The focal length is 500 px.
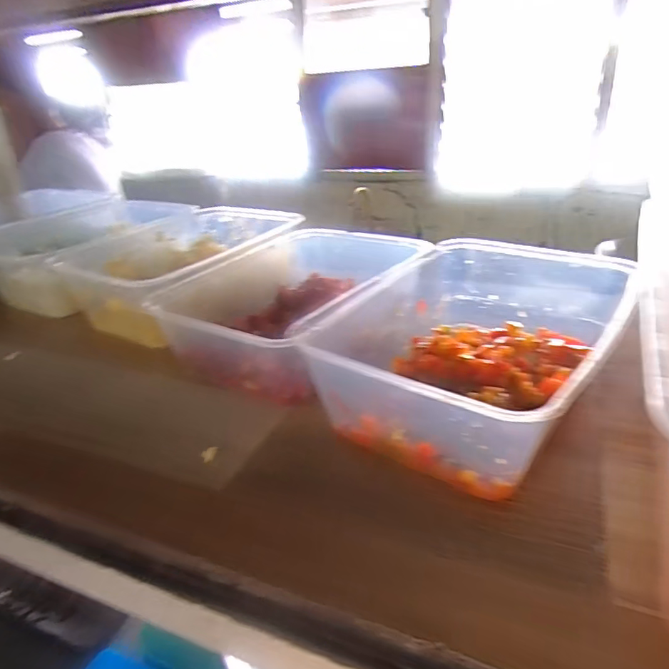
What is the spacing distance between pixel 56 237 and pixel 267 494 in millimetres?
377

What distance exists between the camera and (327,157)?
7.402ft

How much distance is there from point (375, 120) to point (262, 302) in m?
2.044

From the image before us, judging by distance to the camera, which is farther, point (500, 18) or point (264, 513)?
point (500, 18)

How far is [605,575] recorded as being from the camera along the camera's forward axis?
16.6cm

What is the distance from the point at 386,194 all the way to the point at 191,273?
2.148 m

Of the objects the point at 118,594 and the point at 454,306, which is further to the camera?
the point at 454,306

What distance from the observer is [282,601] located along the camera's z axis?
170mm

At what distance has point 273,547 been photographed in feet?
0.691

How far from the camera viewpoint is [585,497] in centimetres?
19.4

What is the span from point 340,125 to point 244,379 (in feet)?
6.965

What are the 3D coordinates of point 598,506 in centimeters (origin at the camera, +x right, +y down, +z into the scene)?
(10.1, 6.6, 19.0)

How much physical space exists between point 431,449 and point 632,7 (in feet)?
6.851

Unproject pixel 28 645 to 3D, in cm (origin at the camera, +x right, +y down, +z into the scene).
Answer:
(-46.4, 47.2, 75.2)

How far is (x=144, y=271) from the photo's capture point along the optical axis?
0.400 meters

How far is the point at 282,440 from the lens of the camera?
23.7 centimetres

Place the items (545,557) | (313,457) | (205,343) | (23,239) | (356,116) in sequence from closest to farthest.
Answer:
1. (545,557)
2. (313,457)
3. (205,343)
4. (23,239)
5. (356,116)

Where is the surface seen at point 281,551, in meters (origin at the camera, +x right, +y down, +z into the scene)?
(-0.022, 0.091, 0.208)

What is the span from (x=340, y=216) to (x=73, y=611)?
1.921 meters

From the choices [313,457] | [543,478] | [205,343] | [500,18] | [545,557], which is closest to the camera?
[545,557]

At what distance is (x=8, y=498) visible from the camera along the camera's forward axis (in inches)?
8.78

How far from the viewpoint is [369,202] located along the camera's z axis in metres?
2.349

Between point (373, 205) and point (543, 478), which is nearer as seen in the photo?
point (543, 478)
